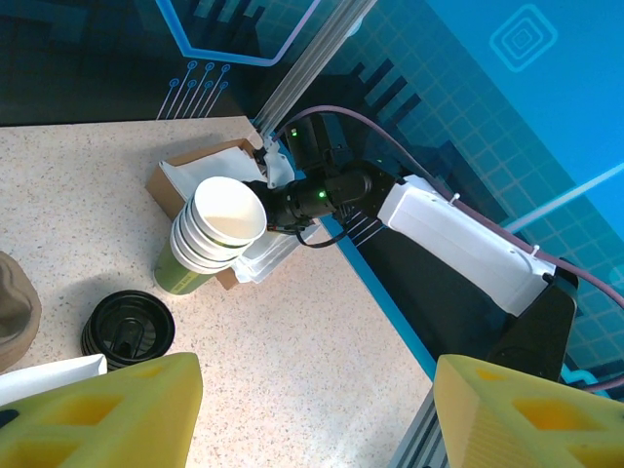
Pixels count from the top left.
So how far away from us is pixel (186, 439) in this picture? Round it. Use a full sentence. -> Pixel (186, 439) lies at roughly 9 cm from the camera.
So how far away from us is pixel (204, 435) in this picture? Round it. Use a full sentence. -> Pixel (204, 435) lies at roughly 45 cm from the camera.
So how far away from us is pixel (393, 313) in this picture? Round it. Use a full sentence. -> Pixel (393, 313) lies at roughly 82 cm from the camera.
